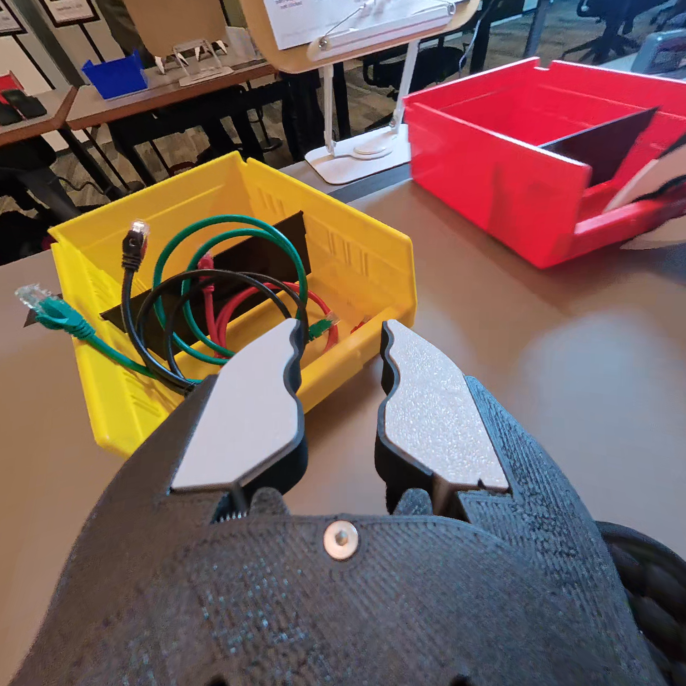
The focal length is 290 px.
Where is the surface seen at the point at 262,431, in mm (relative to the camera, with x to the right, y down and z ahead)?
(-21, 23, 74)

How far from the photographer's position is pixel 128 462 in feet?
0.217

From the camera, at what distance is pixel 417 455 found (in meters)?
0.068

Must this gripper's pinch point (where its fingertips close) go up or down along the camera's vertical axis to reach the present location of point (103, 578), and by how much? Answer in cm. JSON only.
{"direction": "down", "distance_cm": 4.9}

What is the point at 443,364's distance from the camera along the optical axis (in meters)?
0.099

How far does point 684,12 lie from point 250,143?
4814 millimetres

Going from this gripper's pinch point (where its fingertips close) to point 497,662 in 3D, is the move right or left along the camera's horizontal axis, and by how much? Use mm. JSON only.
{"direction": "right", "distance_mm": 21}

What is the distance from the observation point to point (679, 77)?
0.594 meters

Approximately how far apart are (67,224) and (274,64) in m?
0.311

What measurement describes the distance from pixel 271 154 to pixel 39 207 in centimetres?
163.1

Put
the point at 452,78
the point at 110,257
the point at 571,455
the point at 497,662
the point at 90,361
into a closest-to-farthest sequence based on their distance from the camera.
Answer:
the point at 497,662
the point at 90,361
the point at 571,455
the point at 110,257
the point at 452,78

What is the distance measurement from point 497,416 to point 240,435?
0.069 meters

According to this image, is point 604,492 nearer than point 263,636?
No

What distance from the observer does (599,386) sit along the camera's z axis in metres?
0.223

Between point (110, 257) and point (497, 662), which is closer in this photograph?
point (497, 662)

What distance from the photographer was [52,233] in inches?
11.12

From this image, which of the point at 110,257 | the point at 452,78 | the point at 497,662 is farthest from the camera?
the point at 452,78

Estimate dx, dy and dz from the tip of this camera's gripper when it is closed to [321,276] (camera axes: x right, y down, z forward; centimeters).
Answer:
(-2.4, -6.5, 18.0)

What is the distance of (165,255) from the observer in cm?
22.3

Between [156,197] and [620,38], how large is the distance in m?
4.157

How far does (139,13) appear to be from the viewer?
107.5cm

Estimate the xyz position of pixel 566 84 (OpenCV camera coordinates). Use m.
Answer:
(0.294, -0.340, 0.379)

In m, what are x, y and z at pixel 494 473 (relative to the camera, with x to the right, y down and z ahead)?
(0.034, 0.029, 0.065)

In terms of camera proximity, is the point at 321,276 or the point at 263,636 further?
the point at 321,276

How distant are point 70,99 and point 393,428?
212.2 cm

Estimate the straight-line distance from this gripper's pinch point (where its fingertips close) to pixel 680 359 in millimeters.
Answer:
280

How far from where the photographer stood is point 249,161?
1.065 ft
